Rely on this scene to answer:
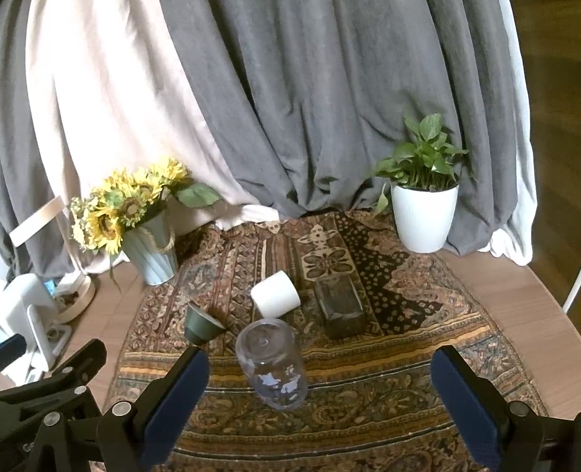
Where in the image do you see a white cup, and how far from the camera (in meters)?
(274,299), 0.447 meters

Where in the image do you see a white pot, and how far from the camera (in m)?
[423, 219], 0.505 m

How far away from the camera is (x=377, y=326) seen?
41.4 cm

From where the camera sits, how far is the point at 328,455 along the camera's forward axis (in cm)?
25.4

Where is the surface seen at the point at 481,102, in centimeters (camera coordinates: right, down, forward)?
(31.6, -24.2, 37.1)

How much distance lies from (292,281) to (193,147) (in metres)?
0.379

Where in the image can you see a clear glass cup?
(274, 367)

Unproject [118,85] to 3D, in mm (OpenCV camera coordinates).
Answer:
(-408, -360, 511)

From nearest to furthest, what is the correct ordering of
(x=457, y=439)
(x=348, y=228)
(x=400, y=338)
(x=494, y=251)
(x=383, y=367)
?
(x=457, y=439) → (x=383, y=367) → (x=400, y=338) → (x=494, y=251) → (x=348, y=228)

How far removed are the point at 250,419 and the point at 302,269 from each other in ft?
1.074

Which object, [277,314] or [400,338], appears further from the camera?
[277,314]

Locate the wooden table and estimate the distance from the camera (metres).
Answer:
(523, 302), 0.375 metres

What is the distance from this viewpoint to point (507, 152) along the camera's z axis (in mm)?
397

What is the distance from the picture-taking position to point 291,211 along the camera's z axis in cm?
70.5

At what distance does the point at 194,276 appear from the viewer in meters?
0.631

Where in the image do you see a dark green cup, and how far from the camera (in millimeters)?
(202, 322), 420 millimeters

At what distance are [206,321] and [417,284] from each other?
37.1cm

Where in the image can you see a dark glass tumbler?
[340,305]

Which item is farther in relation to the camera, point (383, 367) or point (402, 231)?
point (402, 231)

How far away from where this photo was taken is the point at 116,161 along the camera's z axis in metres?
0.605

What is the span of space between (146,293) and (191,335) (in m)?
0.259

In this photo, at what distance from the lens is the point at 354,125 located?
53.7cm

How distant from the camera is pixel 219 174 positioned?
66.8cm
